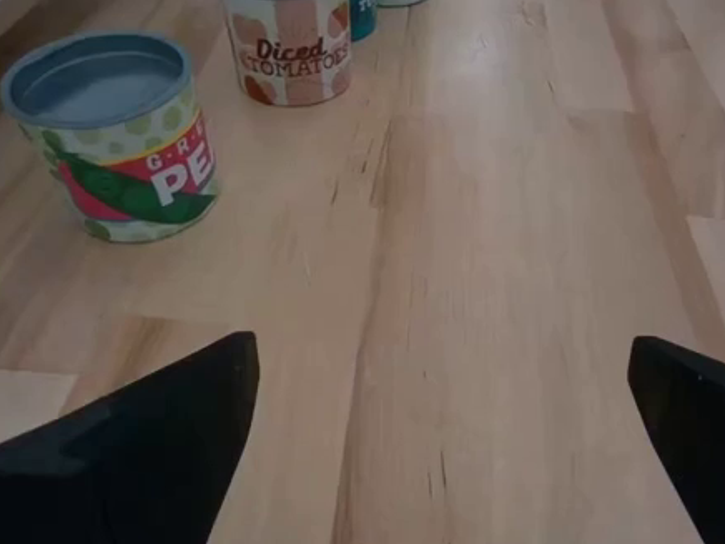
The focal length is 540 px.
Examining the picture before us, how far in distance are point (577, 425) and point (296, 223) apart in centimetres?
13.8

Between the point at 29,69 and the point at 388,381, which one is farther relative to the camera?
the point at 29,69

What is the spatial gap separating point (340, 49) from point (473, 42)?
0.336 feet

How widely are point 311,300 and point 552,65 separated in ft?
0.721

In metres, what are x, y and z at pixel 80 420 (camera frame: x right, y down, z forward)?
(-0.035, 0.019, 0.070)

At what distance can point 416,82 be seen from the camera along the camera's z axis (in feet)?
1.003

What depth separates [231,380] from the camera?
9.3cm

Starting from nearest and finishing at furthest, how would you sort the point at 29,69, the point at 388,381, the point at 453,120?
the point at 388,381
the point at 29,69
the point at 453,120

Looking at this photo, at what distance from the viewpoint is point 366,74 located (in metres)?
0.311

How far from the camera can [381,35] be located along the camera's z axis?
33.9cm

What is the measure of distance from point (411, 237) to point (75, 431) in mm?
176

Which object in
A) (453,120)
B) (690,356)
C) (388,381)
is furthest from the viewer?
(453,120)

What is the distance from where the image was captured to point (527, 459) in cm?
16.9

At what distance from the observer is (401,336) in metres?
0.199

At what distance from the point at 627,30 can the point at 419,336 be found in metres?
0.284

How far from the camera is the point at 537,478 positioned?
0.541ft

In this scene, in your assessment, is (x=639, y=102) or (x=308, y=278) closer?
(x=308, y=278)

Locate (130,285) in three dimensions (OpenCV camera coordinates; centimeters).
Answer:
(-9.0, 0.5, 21.7)

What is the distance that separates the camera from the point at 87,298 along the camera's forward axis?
213 millimetres

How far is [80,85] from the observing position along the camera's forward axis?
0.713 ft

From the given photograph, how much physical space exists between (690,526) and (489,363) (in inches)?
3.10

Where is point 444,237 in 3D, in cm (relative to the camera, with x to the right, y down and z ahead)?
(3.6, -1.5, 23.0)
